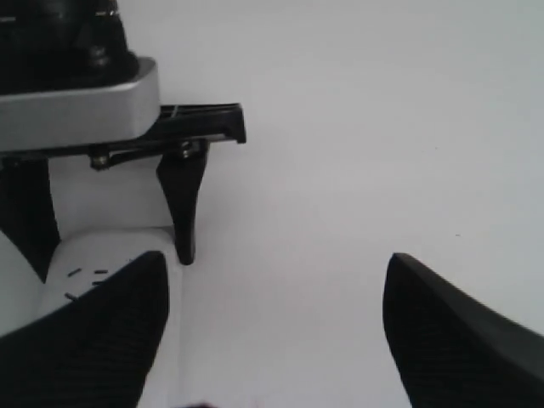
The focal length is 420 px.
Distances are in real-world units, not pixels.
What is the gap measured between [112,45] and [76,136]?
1.37 inches

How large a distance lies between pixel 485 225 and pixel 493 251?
1.8 centimetres

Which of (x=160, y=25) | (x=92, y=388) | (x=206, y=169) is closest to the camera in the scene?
(x=92, y=388)

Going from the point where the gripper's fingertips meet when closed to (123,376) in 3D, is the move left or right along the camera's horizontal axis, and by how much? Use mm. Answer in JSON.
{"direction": "left", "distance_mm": 33}

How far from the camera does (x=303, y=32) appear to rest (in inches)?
14.62

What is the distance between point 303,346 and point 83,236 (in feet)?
0.474

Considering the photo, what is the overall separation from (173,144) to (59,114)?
0.261 feet

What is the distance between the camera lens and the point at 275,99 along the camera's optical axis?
33.5 centimetres

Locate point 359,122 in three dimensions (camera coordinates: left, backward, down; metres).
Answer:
(-0.068, -0.325, -0.049)

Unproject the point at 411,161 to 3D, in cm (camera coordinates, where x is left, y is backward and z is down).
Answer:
(-10.3, -30.9, -1.8)

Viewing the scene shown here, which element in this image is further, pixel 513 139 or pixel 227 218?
pixel 513 139

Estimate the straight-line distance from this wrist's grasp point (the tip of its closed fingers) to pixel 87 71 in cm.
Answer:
10.0

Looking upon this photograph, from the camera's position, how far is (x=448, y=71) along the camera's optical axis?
1.152 feet

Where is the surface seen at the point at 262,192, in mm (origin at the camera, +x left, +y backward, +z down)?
(6, -294, 5)

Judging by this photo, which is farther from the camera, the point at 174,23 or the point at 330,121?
the point at 174,23

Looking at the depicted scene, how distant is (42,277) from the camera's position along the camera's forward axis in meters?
0.242

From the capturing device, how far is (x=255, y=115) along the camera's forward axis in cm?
32.7

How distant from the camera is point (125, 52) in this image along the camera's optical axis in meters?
0.153

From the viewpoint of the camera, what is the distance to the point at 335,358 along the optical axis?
244mm

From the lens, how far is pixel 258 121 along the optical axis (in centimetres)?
32.4

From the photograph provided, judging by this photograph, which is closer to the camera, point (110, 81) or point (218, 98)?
point (110, 81)

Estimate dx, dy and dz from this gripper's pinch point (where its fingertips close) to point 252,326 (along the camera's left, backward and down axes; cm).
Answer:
(1.3, -13.1, 5.1)

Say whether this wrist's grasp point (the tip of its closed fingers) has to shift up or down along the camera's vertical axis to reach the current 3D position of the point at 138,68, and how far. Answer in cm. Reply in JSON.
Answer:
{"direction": "up", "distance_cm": 7.7}

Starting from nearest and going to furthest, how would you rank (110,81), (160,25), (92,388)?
(92,388) < (110,81) < (160,25)

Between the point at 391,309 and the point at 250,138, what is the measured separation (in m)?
0.219

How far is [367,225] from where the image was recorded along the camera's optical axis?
0.931 feet

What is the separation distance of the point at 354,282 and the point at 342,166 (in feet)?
0.281
